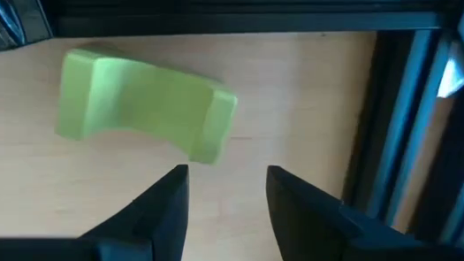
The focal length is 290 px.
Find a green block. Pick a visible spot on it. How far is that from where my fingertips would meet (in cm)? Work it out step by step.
Where the fingertips would meet: pixel (231, 178), depth ≈ 10.9 cm
Green block: pixel (123, 94), depth ≈ 11.3 cm
Forward = object depth - fingertip depth = 11.3 - 10.9 = 0.4 cm
Right of the fingertips ≈ -4.2 cm
Down from the fingertips ≈ -3.2 cm
Total distance = √(forward² + right² + down²) = √(0.4² + (-4.2)² + (-3.2)²) = 5.3 cm
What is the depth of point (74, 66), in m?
0.095
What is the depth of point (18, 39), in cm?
8.6
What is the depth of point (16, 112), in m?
0.113
